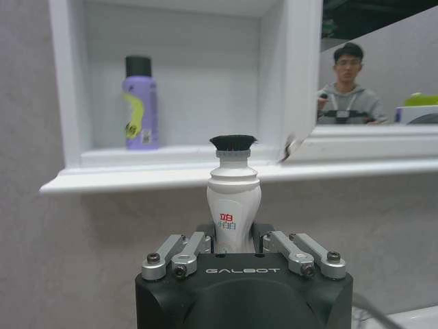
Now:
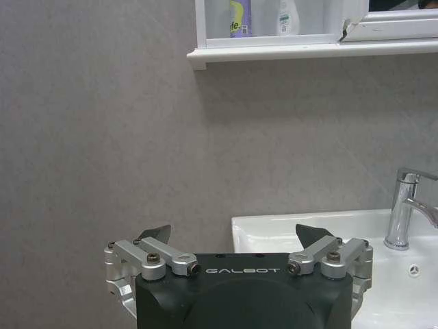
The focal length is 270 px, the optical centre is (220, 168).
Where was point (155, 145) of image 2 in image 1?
[12, 284]
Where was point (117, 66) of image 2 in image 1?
out of view
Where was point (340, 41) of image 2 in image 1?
[282, 162]
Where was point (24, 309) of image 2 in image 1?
out of view
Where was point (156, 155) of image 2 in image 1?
[14, 298]
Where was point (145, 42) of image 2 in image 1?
out of view
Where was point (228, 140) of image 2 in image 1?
[130, 267]
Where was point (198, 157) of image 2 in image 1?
[86, 293]
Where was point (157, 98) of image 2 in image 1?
[14, 215]
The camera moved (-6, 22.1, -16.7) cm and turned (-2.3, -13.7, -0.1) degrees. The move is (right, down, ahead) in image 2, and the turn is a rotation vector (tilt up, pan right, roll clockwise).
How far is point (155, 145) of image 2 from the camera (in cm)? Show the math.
Match in image 1: (12, 284)
Lens distortion: small
Without the rotation = (12, 284) rotated by (2.3, 13.7, 0.1) degrees = (102, 257)
Shift in y = 257 - 145 = 112 px
Pixels from centre = 257 - 168 = 89 px
Depth = (focal length * move down - pixels from centre * move ahead) / shift = (270 * 22.1 - 89 * (-16.7)) / 112 = (5967 - (-1486.3)) / 112 = 7453.3 / 112 = 66.5 cm
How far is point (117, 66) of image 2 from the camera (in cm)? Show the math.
Match in image 1: out of view, so can't triangulate
Estimated depth: about 62.6 cm
